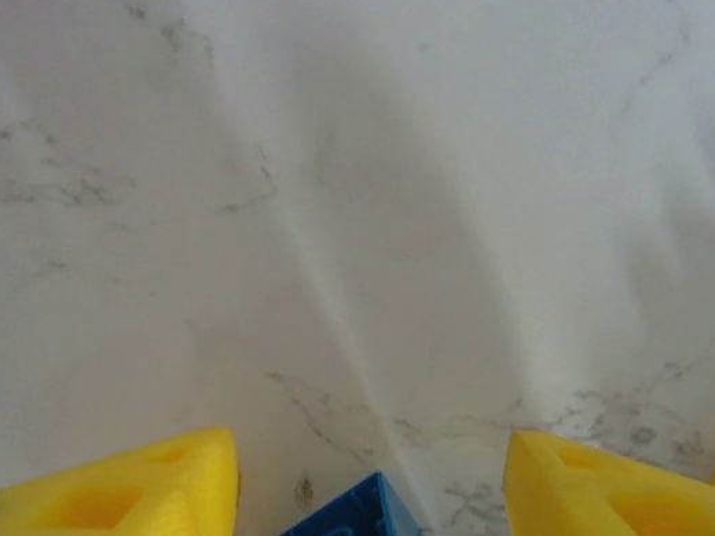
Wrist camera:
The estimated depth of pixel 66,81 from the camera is 0.119 m.
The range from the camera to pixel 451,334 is 0.120 m.
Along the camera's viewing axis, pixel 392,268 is 0.120 m out.
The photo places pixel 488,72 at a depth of 0.122 m.
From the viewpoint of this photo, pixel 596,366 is 0.121 m away.
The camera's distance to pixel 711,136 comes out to 0.123 m.
